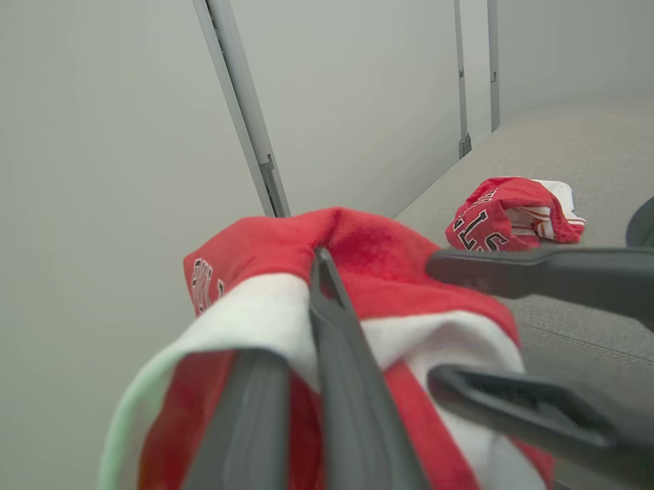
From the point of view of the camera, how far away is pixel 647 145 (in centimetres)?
63.1

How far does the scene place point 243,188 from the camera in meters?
0.678

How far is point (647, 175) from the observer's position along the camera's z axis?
0.531m

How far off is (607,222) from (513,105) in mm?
1054

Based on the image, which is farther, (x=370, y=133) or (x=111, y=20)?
(x=370, y=133)

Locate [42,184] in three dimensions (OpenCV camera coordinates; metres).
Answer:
(-0.390, -0.083, 0.425)

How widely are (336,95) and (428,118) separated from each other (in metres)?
0.542

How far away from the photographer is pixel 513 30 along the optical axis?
3.871 feet

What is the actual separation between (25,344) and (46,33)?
428mm

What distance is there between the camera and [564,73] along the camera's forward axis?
112.1 cm

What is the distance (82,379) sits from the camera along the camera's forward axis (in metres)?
0.503

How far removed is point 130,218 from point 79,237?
0.255 ft

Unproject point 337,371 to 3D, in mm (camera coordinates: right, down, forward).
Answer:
(2, 24, 63)

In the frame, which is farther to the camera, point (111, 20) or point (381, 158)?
point (381, 158)

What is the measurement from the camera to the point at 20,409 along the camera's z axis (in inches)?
17.57

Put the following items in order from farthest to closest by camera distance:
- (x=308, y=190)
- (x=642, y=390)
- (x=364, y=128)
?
(x=364, y=128) > (x=308, y=190) > (x=642, y=390)

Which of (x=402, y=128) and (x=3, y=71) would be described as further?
(x=402, y=128)

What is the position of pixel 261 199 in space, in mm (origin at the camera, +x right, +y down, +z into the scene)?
(-142, -101, 715)

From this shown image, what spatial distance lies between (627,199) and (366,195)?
62.5 cm

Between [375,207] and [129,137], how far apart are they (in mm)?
727

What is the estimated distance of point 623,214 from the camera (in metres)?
0.456

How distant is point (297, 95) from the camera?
74.2 centimetres

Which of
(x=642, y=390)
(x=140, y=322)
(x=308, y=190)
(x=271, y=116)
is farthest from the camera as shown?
(x=308, y=190)
